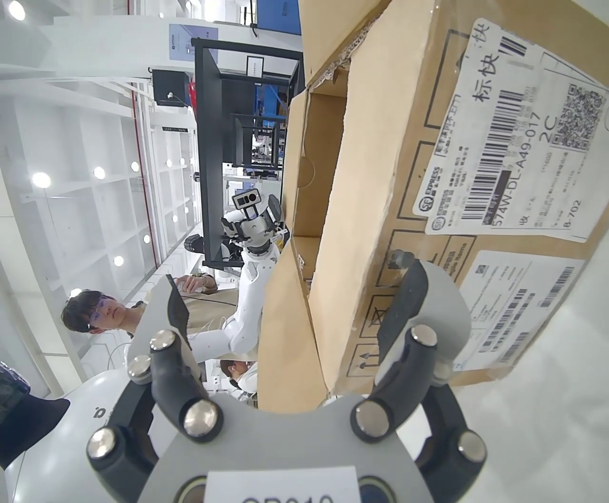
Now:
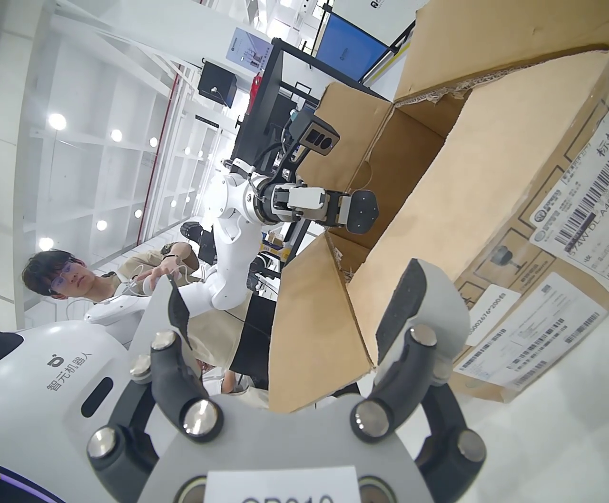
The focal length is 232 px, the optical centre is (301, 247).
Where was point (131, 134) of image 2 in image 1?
[112, 166]
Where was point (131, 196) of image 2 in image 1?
[134, 225]
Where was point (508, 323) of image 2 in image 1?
hidden
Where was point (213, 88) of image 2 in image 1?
[169, 94]
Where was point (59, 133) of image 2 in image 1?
[47, 190]
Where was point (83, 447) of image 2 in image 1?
hidden
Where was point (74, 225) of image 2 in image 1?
[95, 269]
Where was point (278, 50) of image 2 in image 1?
[201, 49]
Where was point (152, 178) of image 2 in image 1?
[148, 201]
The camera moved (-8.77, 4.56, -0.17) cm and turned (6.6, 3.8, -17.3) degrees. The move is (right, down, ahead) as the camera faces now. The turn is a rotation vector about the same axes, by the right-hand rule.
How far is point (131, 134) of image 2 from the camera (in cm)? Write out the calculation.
Same point in image 1: (112, 166)
Lens distortion: too large to triangulate
Depth ~ 418.2 cm
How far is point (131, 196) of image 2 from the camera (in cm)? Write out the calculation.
Same point in image 1: (134, 225)
Lens distortion: too large to triangulate
Depth ~ 466.0 cm
